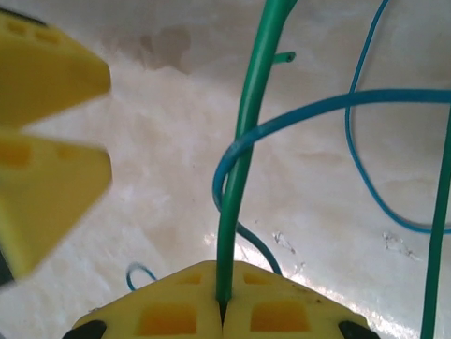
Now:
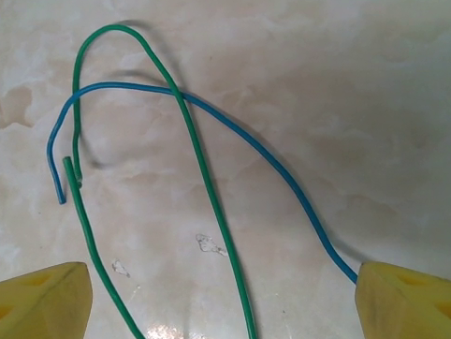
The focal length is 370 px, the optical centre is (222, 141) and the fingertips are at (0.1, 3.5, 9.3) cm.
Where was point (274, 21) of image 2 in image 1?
out of view
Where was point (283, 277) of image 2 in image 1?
out of view
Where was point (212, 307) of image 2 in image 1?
[390, 305]
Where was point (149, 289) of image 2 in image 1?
[316, 269]
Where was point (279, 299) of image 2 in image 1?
out of view
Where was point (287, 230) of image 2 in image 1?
out of view
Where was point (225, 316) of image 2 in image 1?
[405, 317]
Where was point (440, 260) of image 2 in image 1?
out of view
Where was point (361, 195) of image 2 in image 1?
out of view
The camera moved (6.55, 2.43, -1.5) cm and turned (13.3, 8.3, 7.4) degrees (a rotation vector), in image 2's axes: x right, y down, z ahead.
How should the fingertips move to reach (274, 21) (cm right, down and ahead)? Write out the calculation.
In image 1: out of view, so can't triangulate
Depth by eye ≈ 16.7 cm
Right of the camera = (x − centre x) × depth ÷ focal length = (274 − 222) × 16.7 ÷ 370 = 2.3 cm
Down from the camera = (y − centre y) × depth ÷ focal length = (21 − 141) × 16.7 ÷ 370 = -5.4 cm
Offset = (right, down, depth) − fingertips = (2.3, -5.4, 16.7) − (0.1, 3.5, 9.3) = (2.2, -8.9, 7.4) cm
Between the fingers? no
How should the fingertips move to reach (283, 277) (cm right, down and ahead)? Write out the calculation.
In image 1: out of view, so can't triangulate
Depth by eye ≈ 15.1 cm
Right of the camera = (x − centre x) × depth ÷ focal length = (283 − 222) × 15.1 ÷ 370 = 2.5 cm
Down from the camera = (y − centre y) × depth ÷ focal length = (277 − 141) × 15.1 ÷ 370 = 5.6 cm
Offset = (right, down, depth) − fingertips = (2.5, 5.6, 15.1) − (0.1, 3.5, 9.3) = (2.4, 2.1, 5.8) cm
Between the fingers? no
